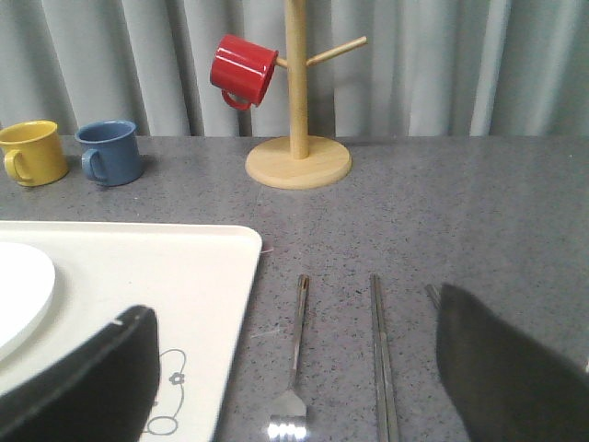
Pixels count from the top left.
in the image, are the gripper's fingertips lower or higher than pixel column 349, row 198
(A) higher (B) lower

B

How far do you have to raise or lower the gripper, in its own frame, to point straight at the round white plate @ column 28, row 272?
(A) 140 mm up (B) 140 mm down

B

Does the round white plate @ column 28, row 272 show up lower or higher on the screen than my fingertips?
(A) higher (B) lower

A

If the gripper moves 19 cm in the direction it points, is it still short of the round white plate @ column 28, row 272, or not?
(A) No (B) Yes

B

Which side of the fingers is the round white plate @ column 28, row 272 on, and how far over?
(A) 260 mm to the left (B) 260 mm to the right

A

